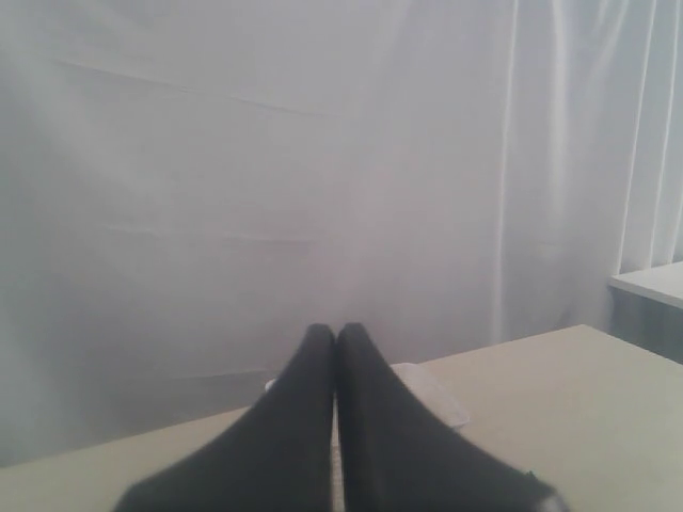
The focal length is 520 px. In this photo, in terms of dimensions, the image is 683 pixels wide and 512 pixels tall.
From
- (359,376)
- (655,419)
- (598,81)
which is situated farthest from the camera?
(598,81)

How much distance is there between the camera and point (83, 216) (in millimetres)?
807

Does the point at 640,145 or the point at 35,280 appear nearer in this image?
the point at 35,280

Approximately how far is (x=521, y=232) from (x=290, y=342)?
668 millimetres

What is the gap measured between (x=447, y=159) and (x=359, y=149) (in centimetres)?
22.9

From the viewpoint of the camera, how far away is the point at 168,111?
0.830 metres

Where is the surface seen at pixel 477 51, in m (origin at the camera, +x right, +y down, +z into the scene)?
(0.284, -0.375, 1.091)

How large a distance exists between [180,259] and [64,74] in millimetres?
326

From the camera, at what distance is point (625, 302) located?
1540 mm

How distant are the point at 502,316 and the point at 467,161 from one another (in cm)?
44.5

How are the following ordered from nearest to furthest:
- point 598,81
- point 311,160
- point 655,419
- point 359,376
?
point 359,376 < point 655,419 < point 311,160 < point 598,81

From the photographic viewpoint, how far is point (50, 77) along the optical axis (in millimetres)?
749

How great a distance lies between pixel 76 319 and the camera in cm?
82.8

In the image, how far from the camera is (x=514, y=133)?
4.040 feet

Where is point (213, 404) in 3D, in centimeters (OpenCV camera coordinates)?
(-22.9, 31.3, 96.3)

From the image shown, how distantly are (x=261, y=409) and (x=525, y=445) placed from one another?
724mm

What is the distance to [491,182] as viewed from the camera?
1.221 meters

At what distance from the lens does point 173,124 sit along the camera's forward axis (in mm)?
838

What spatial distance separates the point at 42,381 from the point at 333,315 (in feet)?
1.690

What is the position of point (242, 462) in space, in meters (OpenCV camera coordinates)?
(-0.011, 0.027, 0.062)

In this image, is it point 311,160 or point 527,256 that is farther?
point 527,256

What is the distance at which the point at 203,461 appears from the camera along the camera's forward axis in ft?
0.208

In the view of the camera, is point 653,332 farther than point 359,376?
Yes
